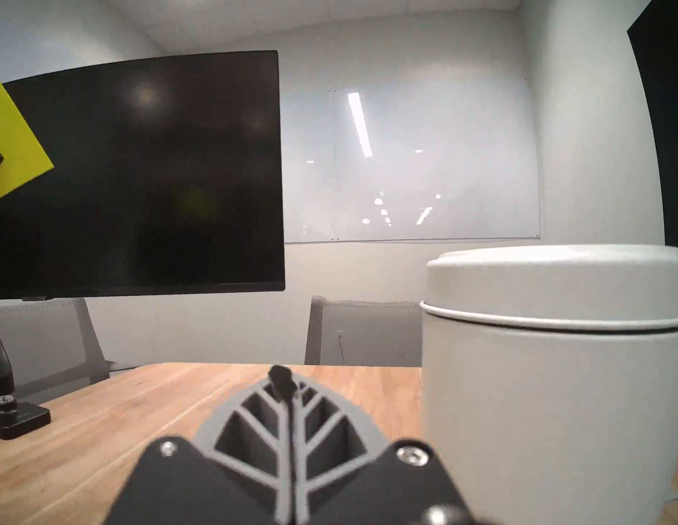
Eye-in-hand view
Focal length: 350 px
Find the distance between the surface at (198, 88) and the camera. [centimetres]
47.6 cm
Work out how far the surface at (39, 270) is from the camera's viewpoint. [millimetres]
450 mm
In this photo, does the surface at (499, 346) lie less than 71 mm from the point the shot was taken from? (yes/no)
no
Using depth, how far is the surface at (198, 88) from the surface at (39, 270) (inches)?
14.6 in
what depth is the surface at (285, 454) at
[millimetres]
75 mm
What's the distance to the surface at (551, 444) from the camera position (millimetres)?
151 mm
